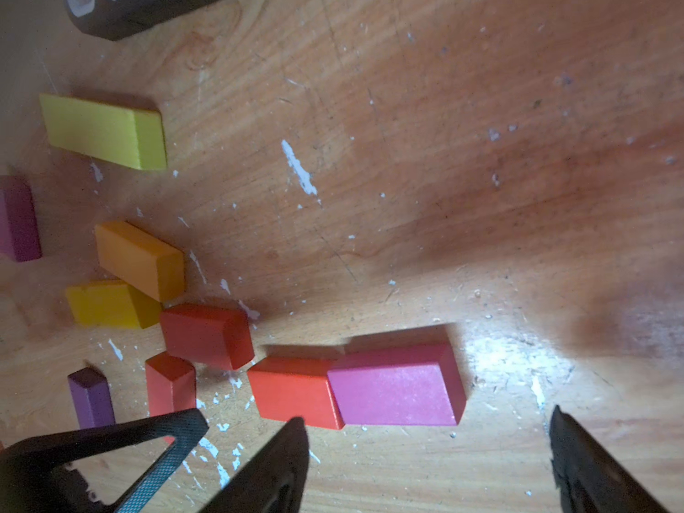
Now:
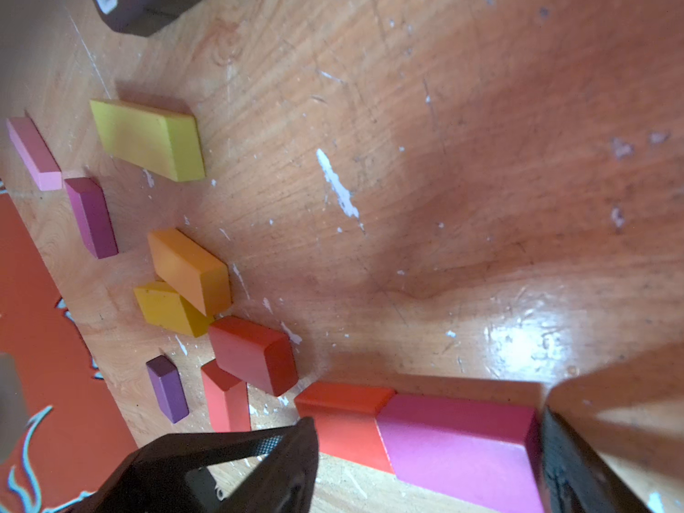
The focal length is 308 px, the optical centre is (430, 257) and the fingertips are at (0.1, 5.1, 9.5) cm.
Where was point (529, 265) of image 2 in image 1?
[444, 219]
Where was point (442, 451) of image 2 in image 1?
[382, 387]
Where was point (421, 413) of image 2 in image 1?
[365, 359]
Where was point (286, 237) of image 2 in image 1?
[249, 218]
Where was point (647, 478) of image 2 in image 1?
[529, 365]
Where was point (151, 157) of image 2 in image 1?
[109, 148]
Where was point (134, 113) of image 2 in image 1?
[94, 106]
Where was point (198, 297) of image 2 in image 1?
[152, 283]
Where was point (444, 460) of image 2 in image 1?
[385, 394]
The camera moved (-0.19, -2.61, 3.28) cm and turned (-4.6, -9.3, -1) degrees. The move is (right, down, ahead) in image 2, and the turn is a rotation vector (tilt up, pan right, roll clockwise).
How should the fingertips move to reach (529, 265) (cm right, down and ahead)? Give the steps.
In image 1: (444, 219)
Lens distortion: small
Corrected for the turn = (444, 219) rotated by (4.6, 9.3, 1) degrees = (496, 193)
Disparity in y = 193 − 265 = -72 px
Pixels from centre = 193 − 257 = -64 px
Depth = (focal length × move down − pixels from centre × move ahead) ÷ disparity = (308 × (-2.61) − (-64) × 3.28) ÷ (-72) = (-803.88 − (-209.92)) ÷ (-72) = -593.96 ÷ (-72) = 8.2 cm
Right of the camera = (x − centre x) × depth ÷ focal length = (529 − 430) × 8.2 ÷ 308 = 2.6 cm
Down from the camera = (y − centre y) × depth ÷ focal length = (265 − 257) × 8.2 ÷ 308 = 0.2 cm
Offset = (right, down, depth) − fingertips = (2.6, 0.2, 8.2) − (0.1, 5.1, 9.5) = (2.5, -4.9, -1.3) cm
Between the fingers? no
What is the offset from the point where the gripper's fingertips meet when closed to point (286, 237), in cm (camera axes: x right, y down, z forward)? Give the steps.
In image 1: (249, 218)
Lens distortion: small
Corrected for the turn = (249, 218) rotated by (4.6, 9.3, 1) degrees = (310, 194)
Disparity in y = 194 − 237 = -43 px
Pixels from centre = 194 − 257 = -63 px
Depth = (focal length × move down − pixels from centre × move ahead) ÷ disparity = (308 × (-2.61) − (-63) × 3.28) ÷ (-43) = (-803.88 − (-206.64)) ÷ (-43) = -597.24 ÷ (-43) = 13.9 cm
Right of the camera = (x − centre x) × depth ÷ focal length = (286 − 430) × 13.9 ÷ 308 = -6.5 cm
Down from the camera = (y − centre y) × depth ÷ focal length = (237 − 257) × 13.9 ÷ 308 = -0.9 cm
Offset = (right, down, depth) − fingertips = (-6.5, -0.9, 13.9) − (0.1, 5.1, 9.5) = (-6.6, -6.0, 4.4) cm
Between the fingers? no
